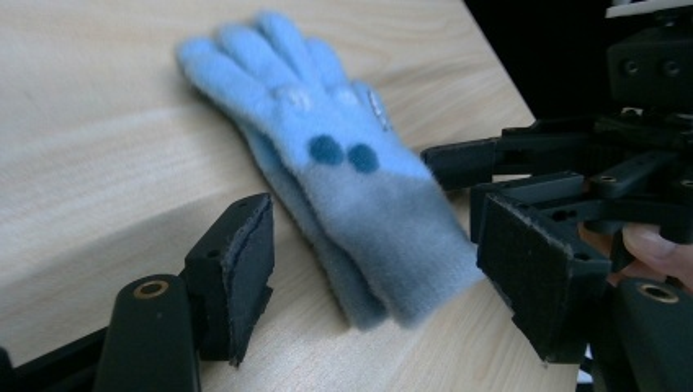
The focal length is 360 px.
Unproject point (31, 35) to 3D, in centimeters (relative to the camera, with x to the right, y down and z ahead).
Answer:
(-9.0, -4.6, 10.1)

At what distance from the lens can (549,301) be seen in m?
0.069

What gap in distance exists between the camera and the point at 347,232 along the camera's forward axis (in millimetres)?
121

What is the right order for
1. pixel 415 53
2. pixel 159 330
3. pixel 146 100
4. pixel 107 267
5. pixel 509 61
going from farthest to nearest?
pixel 509 61, pixel 415 53, pixel 146 100, pixel 107 267, pixel 159 330

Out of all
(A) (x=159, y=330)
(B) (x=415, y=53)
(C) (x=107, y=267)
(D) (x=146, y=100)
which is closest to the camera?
(A) (x=159, y=330)

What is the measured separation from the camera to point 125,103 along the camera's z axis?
11.0 cm

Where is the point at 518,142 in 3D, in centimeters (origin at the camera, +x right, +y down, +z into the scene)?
(8.9, -2.8, 18.3)

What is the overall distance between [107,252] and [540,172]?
0.190 meters

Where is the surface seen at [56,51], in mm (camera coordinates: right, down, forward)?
(-85, -42, 103)

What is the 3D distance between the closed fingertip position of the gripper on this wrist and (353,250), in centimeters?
1.5

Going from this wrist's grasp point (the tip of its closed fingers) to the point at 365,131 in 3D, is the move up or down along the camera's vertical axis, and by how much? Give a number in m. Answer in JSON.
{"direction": "up", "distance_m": 0.033}

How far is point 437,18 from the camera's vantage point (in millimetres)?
308

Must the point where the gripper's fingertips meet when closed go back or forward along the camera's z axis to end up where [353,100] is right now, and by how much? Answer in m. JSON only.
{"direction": "forward", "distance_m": 0.035}

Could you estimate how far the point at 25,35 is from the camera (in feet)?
0.327

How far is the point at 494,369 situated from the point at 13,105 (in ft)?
0.686

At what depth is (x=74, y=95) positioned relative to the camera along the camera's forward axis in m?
0.101

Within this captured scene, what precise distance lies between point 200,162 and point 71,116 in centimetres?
3.6

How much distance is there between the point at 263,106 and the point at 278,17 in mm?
56

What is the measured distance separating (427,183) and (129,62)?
0.378 feet

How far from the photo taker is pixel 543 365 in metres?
0.201

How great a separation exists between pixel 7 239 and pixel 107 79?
5.4 cm

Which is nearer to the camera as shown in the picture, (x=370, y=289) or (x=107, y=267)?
(x=107, y=267)

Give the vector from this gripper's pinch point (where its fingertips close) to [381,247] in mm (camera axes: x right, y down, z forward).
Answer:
(2, 10, 9)

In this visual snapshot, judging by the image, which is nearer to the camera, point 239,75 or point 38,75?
point 38,75

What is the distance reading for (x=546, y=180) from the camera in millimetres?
111

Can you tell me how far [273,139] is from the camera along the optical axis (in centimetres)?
12.0
